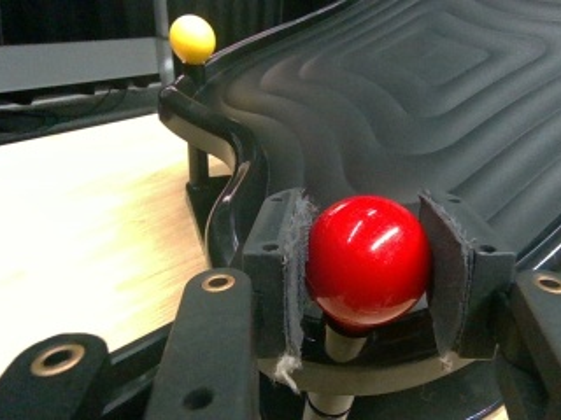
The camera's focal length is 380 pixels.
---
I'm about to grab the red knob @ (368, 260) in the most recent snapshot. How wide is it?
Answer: 0.028 m.
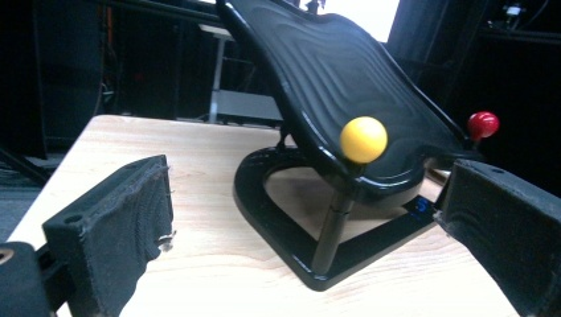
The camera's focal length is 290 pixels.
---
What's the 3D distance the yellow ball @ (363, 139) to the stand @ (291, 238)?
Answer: 0.138 m.
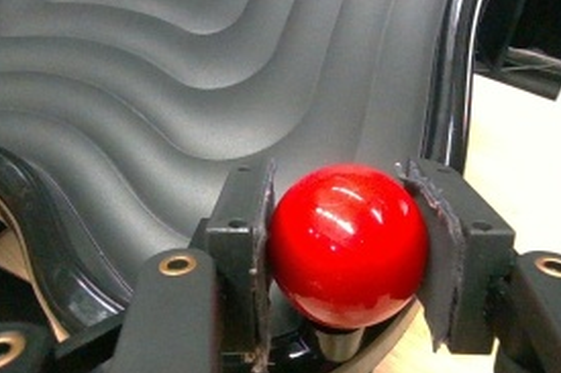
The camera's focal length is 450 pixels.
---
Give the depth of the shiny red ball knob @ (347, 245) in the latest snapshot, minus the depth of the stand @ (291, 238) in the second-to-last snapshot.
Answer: -0.203 m.
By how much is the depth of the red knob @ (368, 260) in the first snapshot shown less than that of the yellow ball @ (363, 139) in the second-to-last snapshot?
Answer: 0.106 m.
